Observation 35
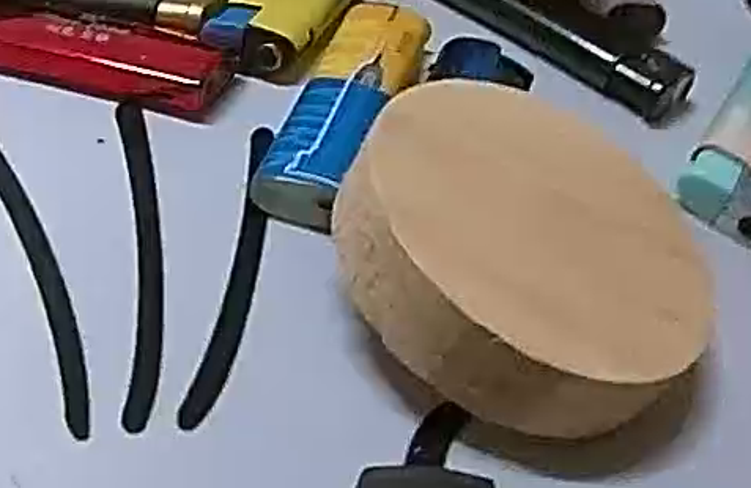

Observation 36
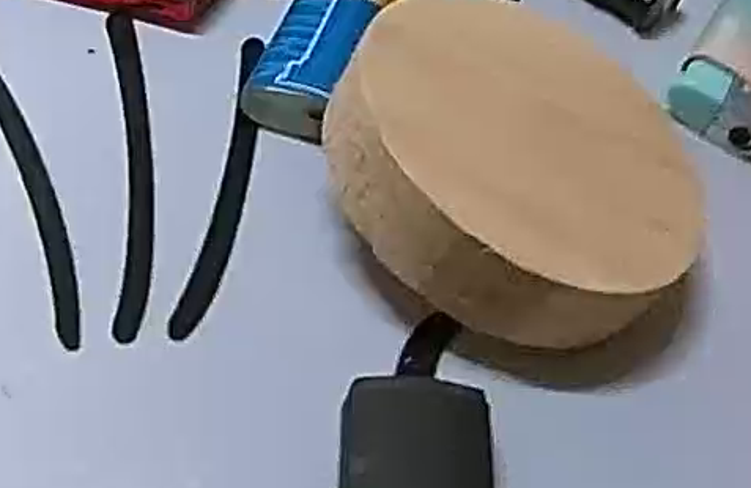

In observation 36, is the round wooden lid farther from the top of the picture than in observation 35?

No.

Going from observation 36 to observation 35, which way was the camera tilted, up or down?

Up.

